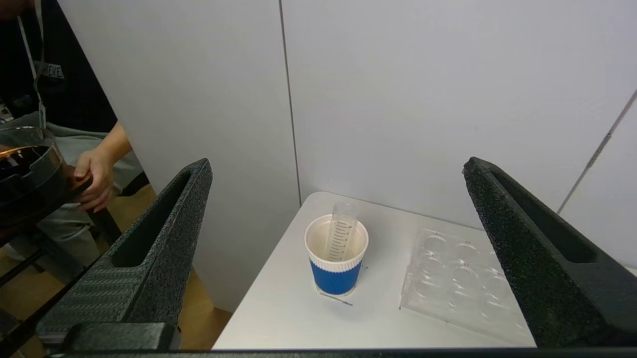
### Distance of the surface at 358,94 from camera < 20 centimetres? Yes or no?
No.

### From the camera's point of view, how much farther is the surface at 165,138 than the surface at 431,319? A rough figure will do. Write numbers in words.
Twenty-eight centimetres.

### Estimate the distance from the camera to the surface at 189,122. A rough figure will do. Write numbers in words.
Sixty-three centimetres.

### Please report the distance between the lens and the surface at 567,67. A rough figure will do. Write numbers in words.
Thirty-four centimetres.

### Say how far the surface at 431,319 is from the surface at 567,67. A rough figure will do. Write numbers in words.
Thirty-four centimetres.

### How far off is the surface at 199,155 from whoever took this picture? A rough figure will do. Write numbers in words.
Sixty-nine centimetres.

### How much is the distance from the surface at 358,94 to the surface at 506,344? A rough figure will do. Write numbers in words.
Thirty-seven centimetres.

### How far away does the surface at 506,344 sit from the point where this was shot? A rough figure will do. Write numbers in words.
Thirty-nine centimetres.

